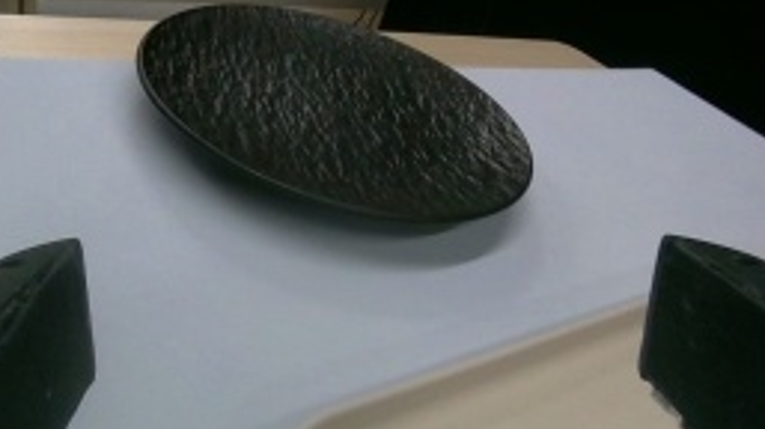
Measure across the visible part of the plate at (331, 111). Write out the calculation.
Actual size ~ 20.0 cm
Edges: (139, 47), (532, 178)
Size in the image = sqrt((532 - 139)**2 + (178 - 47)**2) = 414 px
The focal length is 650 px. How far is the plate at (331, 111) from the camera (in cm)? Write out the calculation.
Distance = focal length * actual size / size in the image = 650 * 20.0 / 414 = 31.4 cm
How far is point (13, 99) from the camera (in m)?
0.28
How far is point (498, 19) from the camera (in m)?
1.55
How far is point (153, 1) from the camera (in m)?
1.50
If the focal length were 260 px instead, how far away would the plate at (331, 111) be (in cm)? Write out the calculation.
Distance = focal length * actual size / size in the image = 260 * 20.0 / 414 = 12.6 cm
